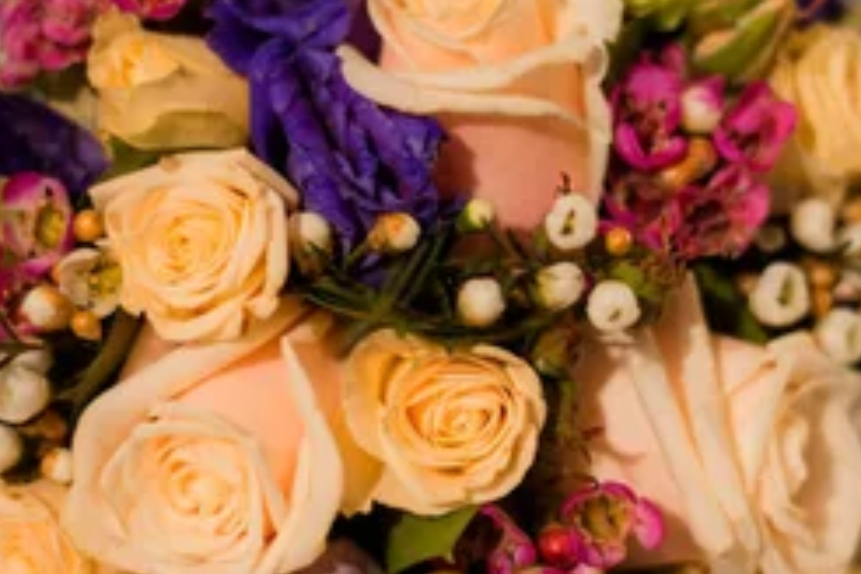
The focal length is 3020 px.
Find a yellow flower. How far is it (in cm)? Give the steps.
Pixel: (442, 421)
Edges: (344, 383), (533, 456)
Span in the image = √((533 − 344)² + (456 − 383)²) = 203 px
Actual span ≈ 4.0 cm
Depth = focal length × actual span / span in the image = 3020 × 4.0 / 203 = 59.5 cm
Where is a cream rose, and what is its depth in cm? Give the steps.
Pixel: (740, 449)
Edges: (603, 348), (855, 547)
Span in the image = √((855 − 603)² + (547 − 348)²) = 321 px
Actual span ≈ 6.6 cm
Depth = focal length × actual span / span in the image = 3020 × 6.6 / 321 = 62.1 cm
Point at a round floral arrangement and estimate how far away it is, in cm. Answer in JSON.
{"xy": [404, 292], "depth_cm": 60.5}
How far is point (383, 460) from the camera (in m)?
0.60
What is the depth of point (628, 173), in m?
0.63
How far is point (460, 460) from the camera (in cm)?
59.3
